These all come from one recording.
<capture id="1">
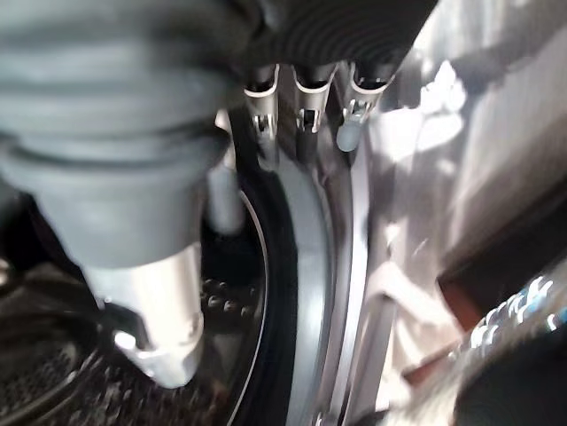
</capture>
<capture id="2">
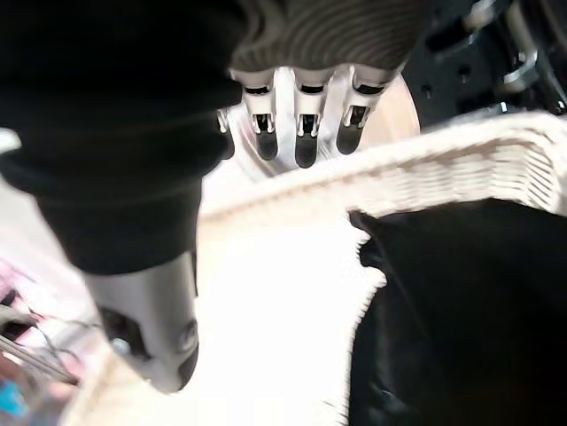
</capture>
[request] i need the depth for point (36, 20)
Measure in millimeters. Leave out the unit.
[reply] 34
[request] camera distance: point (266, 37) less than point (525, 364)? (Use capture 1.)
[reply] Yes
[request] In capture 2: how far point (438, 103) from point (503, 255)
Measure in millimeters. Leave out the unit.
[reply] 244
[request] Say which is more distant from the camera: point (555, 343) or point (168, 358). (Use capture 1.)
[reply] point (555, 343)
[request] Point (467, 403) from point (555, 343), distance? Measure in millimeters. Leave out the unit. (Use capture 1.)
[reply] 57
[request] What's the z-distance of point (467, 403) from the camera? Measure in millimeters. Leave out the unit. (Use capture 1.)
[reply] 135
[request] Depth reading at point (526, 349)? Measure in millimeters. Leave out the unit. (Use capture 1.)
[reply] 147
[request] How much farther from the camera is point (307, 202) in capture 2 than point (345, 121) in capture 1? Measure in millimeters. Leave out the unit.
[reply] 130
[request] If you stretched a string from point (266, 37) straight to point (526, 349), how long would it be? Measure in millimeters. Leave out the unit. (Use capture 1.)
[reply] 201
